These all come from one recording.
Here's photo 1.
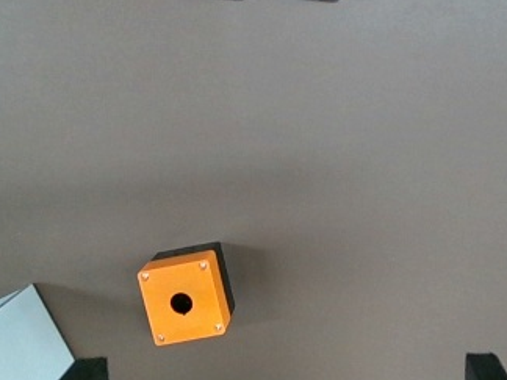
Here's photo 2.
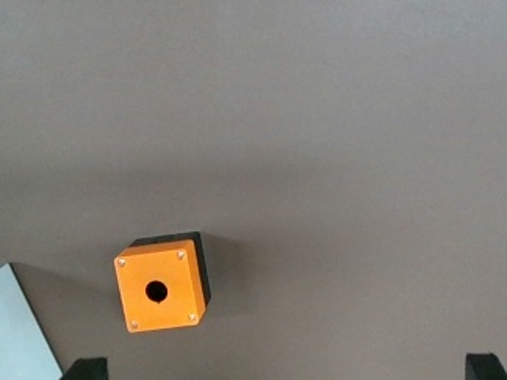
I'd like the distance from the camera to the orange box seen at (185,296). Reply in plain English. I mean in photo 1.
The orange box seen at (185,296) sits about 0.616 metres away.
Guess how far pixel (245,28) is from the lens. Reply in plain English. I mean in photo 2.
0.603 metres.
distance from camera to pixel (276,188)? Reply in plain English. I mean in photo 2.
I'd say 0.633 metres.
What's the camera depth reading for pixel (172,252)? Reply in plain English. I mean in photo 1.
0.661 metres or so.
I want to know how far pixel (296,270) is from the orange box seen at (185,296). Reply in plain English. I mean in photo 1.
Best guess: 0.118 metres.
